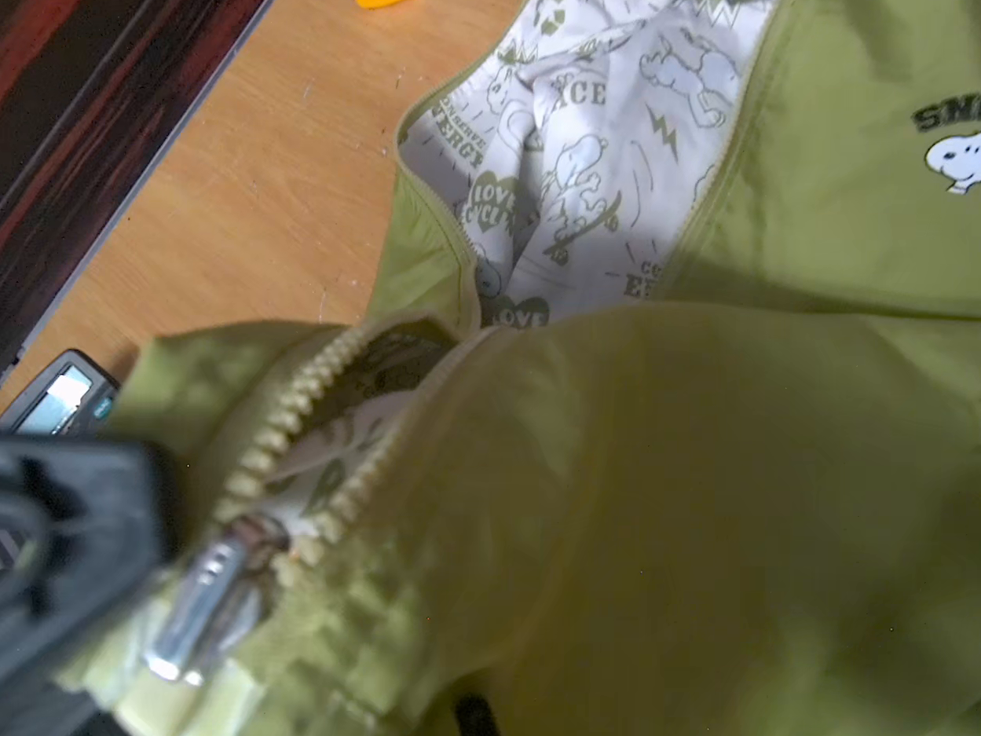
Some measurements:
Distance of the metal zipper slider located at (221, 606) from the lens in centimeters? A rough figure will do.
around 7 centimeters
Looking at the picture, what's the actual width of the metal zipper slider located at (221, 606) in centimeters? A rough figure will do.
around 1 centimeter
